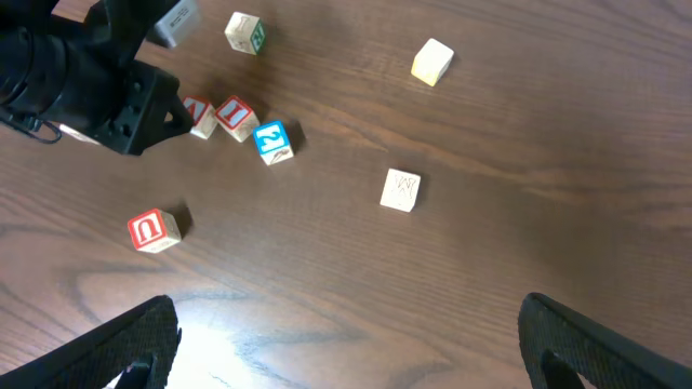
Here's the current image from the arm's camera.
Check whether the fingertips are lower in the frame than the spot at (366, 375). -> No.
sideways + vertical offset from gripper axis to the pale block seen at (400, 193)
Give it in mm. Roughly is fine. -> Right by 52mm / down by 64mm.
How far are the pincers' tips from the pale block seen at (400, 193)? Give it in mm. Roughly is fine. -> 237mm.
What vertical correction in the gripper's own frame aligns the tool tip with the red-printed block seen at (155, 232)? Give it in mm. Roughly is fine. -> Down by 95mm.
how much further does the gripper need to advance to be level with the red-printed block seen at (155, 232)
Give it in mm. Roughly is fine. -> 202mm.
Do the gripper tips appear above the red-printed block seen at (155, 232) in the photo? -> No.
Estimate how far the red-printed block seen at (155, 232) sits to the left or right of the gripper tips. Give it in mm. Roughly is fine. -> Left by 173mm.
